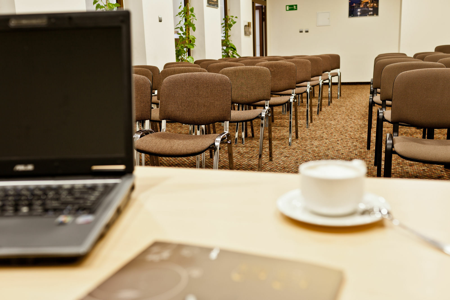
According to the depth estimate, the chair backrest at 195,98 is 12 feet from the camera.
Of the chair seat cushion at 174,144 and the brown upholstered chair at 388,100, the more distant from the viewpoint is the brown upholstered chair.
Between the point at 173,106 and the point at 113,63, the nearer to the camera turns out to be the point at 113,63.
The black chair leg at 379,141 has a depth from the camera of 12 feet.
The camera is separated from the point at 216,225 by 6 feet.
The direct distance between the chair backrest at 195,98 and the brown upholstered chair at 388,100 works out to 5 feet.
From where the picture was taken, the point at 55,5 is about 18 feet away.
